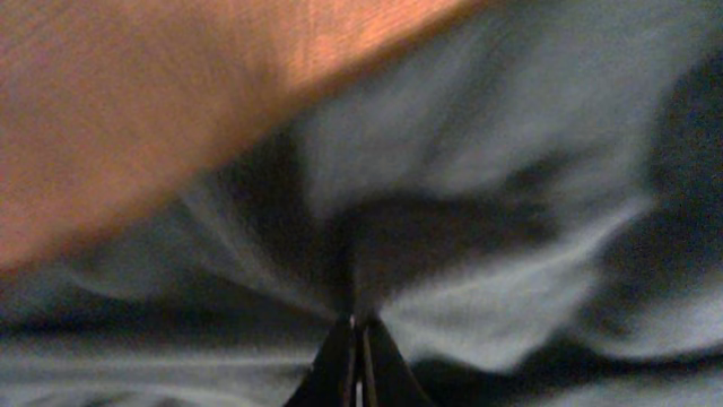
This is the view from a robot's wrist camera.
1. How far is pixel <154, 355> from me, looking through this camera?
about 14.5 cm
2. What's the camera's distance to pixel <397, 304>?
about 12.4 cm
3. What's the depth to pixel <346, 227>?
about 12.1 cm
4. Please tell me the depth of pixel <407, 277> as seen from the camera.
about 12.1 cm
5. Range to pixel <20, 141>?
about 13.1 cm
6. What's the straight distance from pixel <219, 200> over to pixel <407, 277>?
about 6.8 cm
